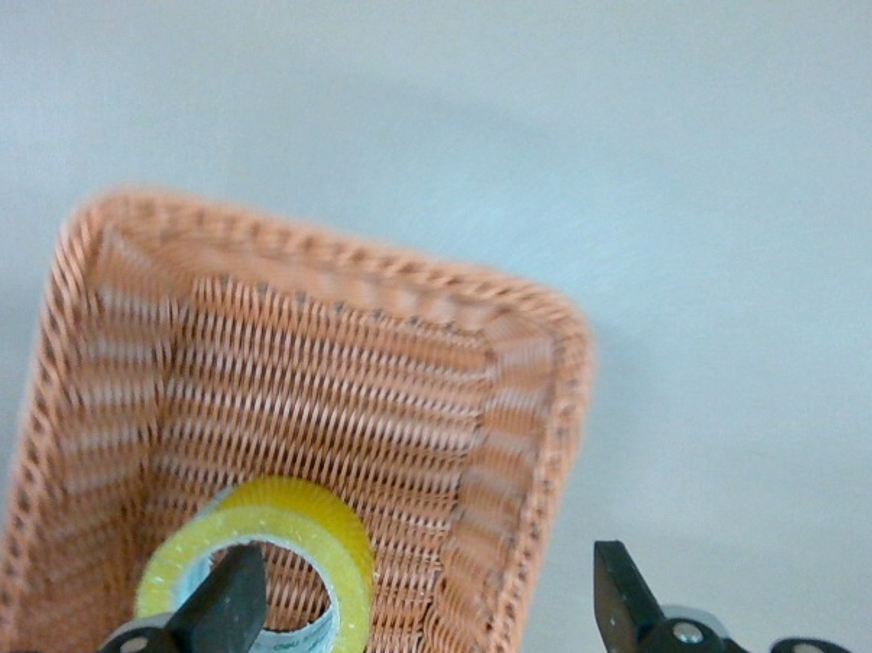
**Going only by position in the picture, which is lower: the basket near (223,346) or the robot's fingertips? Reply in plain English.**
The robot's fingertips are lower in the picture.

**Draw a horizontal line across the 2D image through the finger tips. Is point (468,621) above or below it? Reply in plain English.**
In the 2D image, point (468,621) is below the finger tips.

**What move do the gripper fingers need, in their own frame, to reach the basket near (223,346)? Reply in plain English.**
Move the gripper 12 cm left, 4 cm up and 15 cm forward.

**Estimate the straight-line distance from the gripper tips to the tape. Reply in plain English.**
About 11 cm from the tape.

